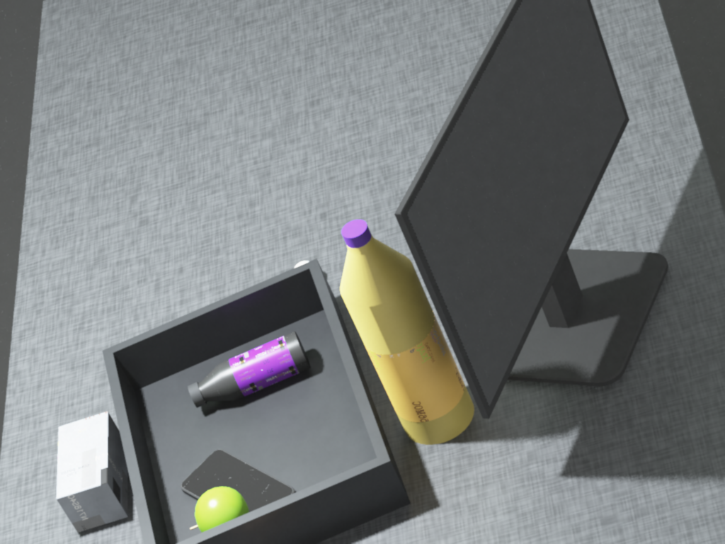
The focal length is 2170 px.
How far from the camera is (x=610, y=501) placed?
2407mm

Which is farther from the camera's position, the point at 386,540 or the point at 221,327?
the point at 221,327

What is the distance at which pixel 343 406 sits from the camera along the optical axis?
266.1 cm

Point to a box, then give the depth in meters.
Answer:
(92, 472), 2.631 meters

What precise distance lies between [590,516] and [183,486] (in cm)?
52.9

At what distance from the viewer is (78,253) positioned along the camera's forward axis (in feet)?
10.12

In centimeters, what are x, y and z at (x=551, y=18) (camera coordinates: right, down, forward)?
(21.9, -29.4, 251.8)

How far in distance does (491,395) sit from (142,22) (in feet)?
4.25

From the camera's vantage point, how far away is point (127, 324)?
9.606 feet

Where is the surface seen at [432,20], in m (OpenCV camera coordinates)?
(0.104, -0.374, 3.219)

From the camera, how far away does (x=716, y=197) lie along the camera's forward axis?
8.920 ft

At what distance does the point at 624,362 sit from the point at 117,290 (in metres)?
0.79

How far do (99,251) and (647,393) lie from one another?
0.92m

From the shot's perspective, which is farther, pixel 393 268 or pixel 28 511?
pixel 28 511

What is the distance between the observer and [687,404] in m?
2.48

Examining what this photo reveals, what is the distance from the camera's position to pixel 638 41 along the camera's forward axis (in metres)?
3.01

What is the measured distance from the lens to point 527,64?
2468 mm

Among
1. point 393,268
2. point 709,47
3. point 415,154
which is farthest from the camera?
point 709,47
